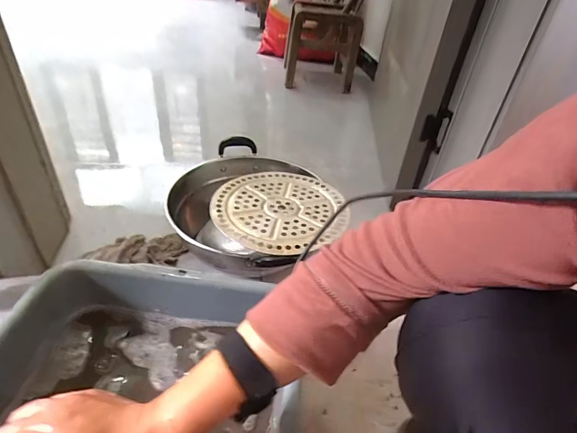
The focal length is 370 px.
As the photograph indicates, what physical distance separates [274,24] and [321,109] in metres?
0.72

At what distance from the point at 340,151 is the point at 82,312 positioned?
0.93 metres

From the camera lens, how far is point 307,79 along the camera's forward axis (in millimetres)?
1765

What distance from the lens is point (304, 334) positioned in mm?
293

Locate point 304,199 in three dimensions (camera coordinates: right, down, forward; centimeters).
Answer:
(3.2, -3.2, 70.2)

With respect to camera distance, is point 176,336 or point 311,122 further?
point 311,122

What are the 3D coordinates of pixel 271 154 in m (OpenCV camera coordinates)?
(-0.059, -0.210, 1.249)

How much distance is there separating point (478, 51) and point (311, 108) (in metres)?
0.92

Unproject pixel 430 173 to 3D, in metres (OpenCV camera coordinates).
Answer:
(0.330, -0.100, 0.849)

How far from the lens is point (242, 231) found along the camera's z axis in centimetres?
60.7

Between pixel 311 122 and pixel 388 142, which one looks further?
pixel 311 122

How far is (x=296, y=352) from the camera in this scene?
0.29 m

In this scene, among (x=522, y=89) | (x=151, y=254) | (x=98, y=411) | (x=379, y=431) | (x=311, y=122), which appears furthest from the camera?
(x=311, y=122)

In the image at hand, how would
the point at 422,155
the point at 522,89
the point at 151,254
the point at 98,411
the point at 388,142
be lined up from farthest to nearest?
the point at 388,142 → the point at 422,155 → the point at 151,254 → the point at 522,89 → the point at 98,411

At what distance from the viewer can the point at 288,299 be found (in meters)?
0.30

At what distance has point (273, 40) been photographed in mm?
1923

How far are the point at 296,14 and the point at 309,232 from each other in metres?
1.29

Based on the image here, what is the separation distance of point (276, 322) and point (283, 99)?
4.538 ft

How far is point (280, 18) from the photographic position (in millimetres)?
1954

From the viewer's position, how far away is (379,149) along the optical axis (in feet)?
3.57

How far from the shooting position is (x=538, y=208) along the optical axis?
0.19 metres

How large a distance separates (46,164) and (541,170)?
2.566 feet
